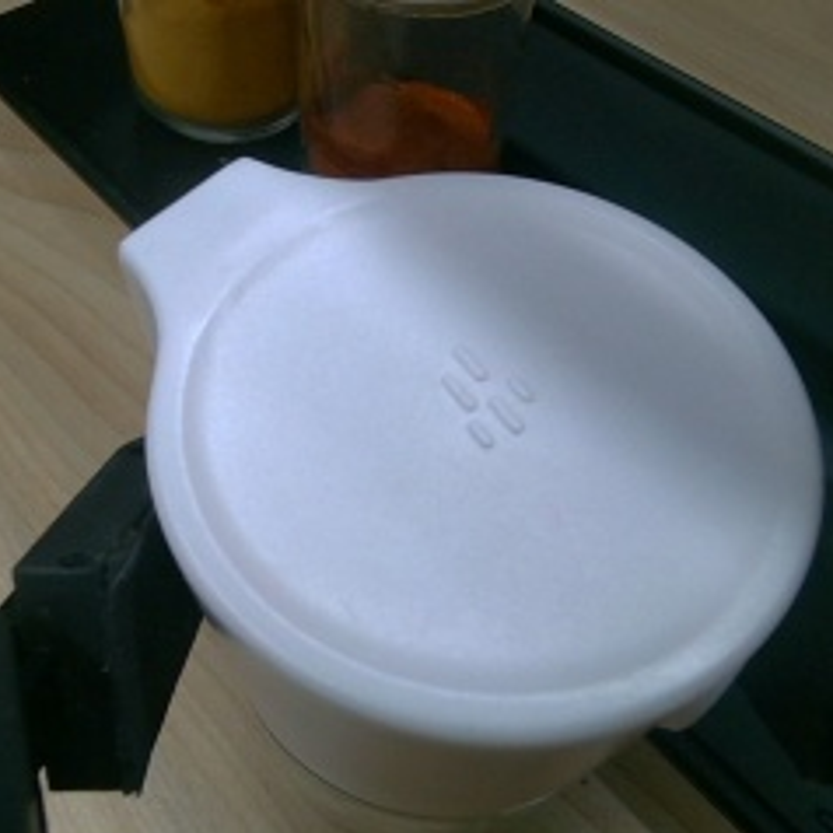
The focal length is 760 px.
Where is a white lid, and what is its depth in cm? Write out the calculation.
Position in the image: (488, 449)
Edges: (147, 444), (818, 473)
Size in pixels = sqrt((818 - 147)^2 + (473 - 444)^2) = 672 px
Actual size: about 4.7 cm
Distance = focal length * actual size / size in pixels = 760 * 4.7 / 672 = 5.3 cm
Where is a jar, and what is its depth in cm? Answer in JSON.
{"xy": [215, 50], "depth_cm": 23.0}
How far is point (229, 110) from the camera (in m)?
0.245
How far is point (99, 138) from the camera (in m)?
0.263
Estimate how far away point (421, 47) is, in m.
0.173
